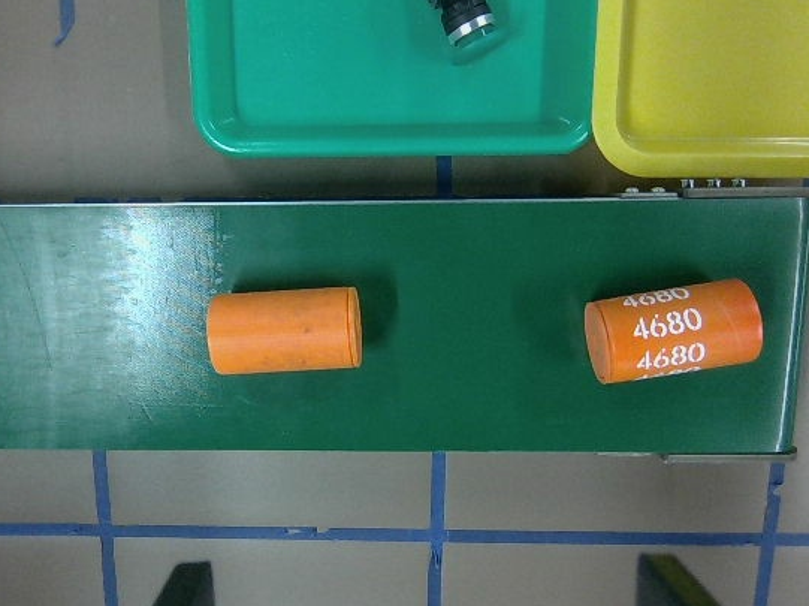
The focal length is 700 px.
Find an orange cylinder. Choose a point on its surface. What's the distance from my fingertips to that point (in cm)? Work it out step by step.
Where the fingertips would meet: pixel (420, 573), depth ≈ 16.0 cm
Orange cylinder: pixel (703, 326), depth ≈ 37.2 cm
Forward = object depth - fingertip depth = 37.2 - 16.0 = 21.2 cm
Right of the fingertips ≈ 16.7 cm
Down from the fingertips ≈ -5.6 cm
Total distance = sqrt(forward^2 + right^2 + down^2) = sqrt(21.2^2 + 16.7^2 + (-5.6)^2) = 27.6 cm
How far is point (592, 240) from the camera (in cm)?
39.6
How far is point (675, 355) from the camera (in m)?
0.374
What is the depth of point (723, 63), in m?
0.438
